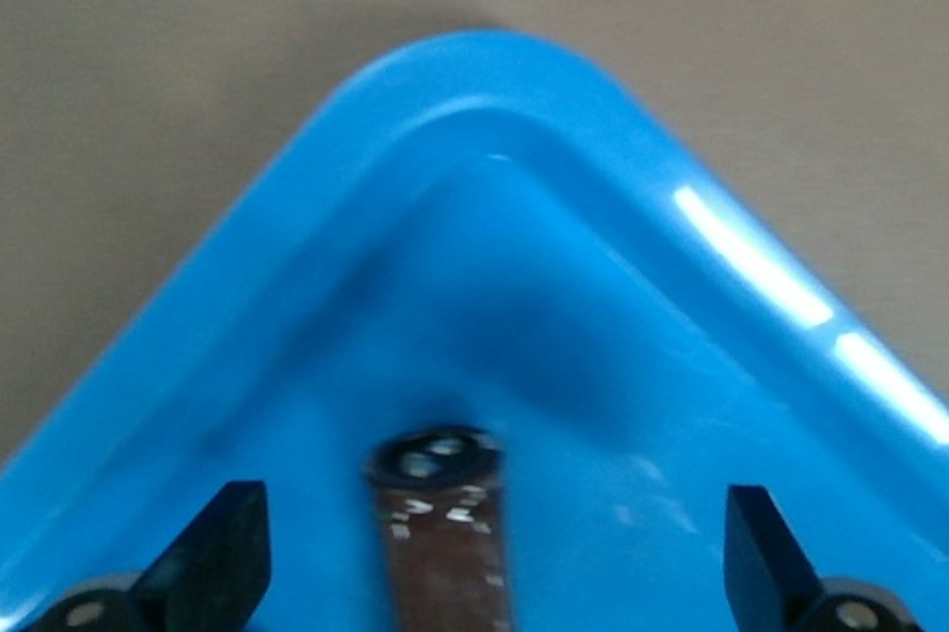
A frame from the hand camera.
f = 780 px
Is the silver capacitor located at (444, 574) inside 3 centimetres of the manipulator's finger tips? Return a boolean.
True
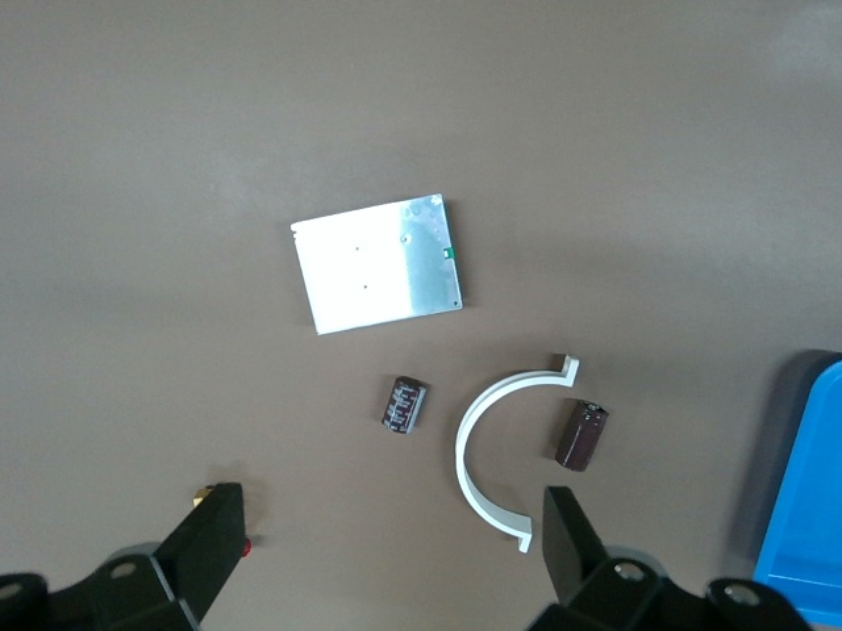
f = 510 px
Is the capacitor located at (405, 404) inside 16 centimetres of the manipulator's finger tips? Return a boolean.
False
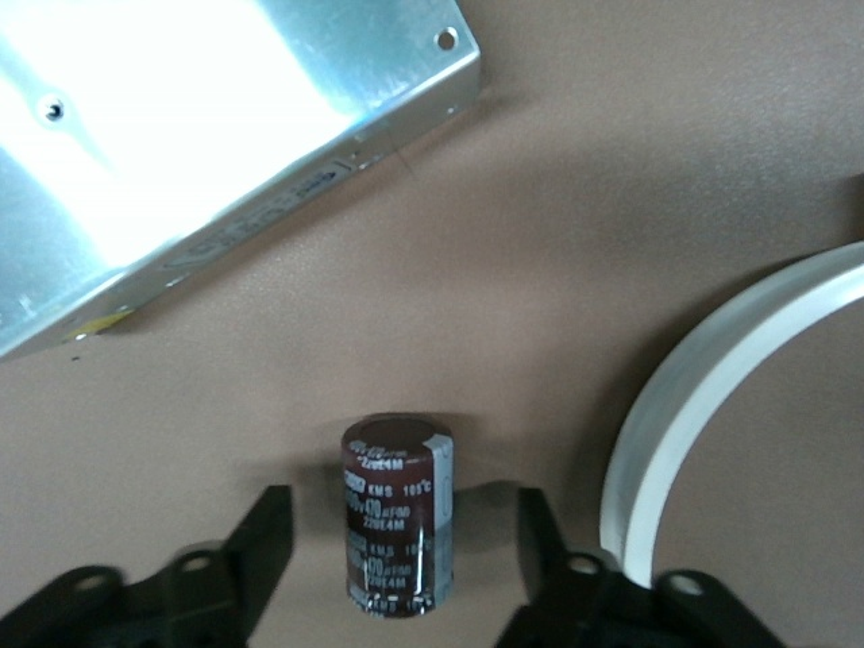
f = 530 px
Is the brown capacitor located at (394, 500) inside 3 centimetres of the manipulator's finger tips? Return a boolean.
False
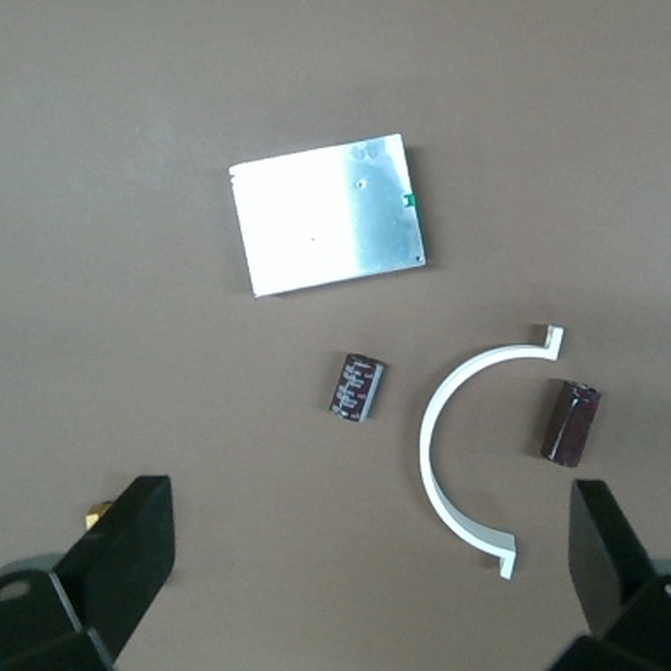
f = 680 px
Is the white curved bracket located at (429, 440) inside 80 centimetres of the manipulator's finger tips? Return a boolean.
True
